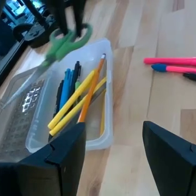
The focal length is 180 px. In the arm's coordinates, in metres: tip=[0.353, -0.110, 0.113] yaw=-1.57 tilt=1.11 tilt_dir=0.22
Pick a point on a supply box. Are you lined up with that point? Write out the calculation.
Supply box: pixel (99, 143)
Where the gripper would land if it went straight down: (153, 184)
Error right in the image ≈ -0.052 m
Error up in the image ≈ 0.045 m
Image right, in the arm's axes = (cos(yaw), sin(yaw)) = (cos(-1.57), sin(-1.57)) = (0.001, -1.000)
Image up, in the arm's axes = (-sin(yaw), cos(yaw)) = (1.000, 0.001)
Move = error right · image right + error up · image up = -0.052 · (0.001, -1.000) + 0.045 · (1.000, 0.001) = (0.045, 0.052) m
New position = tip + move = (0.353, -0.110) + (0.045, 0.052) = (0.398, -0.058) m
Distance to move = √(0.045² + 0.052²) = 0.069 m
Lined up (within 0.02 m)? 0.069 ≥ 0.02, so no
